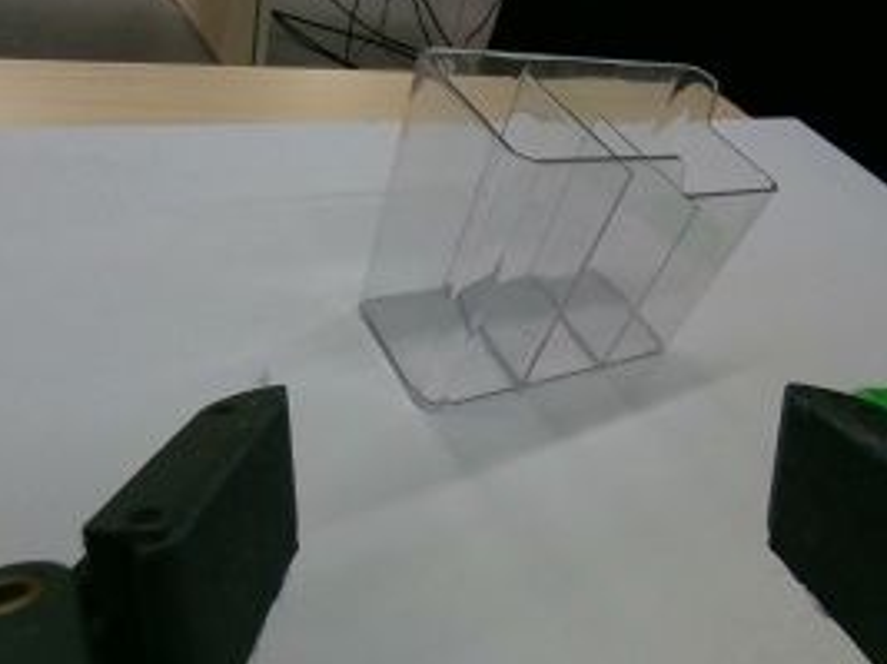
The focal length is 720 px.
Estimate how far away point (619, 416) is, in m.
0.282
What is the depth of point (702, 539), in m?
0.250
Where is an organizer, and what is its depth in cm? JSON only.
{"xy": [573, 204], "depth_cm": 20.3}
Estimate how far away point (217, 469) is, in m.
0.076
